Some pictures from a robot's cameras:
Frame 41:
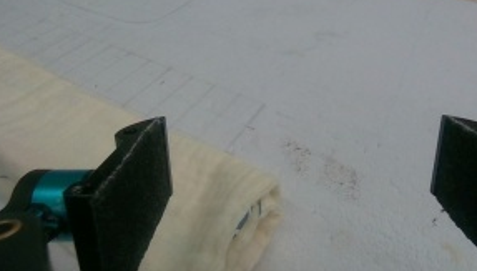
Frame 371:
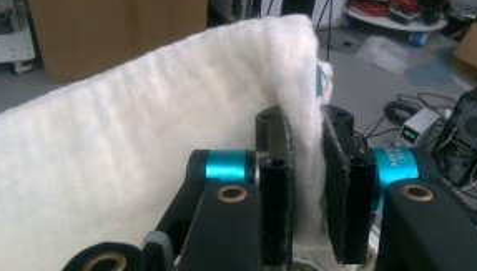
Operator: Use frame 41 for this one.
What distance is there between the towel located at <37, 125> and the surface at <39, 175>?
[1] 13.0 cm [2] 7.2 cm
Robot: [1] 13.0 cm
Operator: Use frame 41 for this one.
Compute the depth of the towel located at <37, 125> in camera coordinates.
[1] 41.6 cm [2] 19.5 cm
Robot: [2] 19.5 cm
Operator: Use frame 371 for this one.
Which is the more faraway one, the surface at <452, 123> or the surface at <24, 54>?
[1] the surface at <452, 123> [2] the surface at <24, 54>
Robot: [2] the surface at <24, 54>
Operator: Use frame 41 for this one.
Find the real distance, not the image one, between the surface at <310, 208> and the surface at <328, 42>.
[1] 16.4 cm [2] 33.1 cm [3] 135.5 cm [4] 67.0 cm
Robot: [1] 16.4 cm
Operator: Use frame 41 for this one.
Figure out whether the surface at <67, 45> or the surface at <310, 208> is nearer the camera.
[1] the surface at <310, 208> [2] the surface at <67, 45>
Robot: [1] the surface at <310, 208>
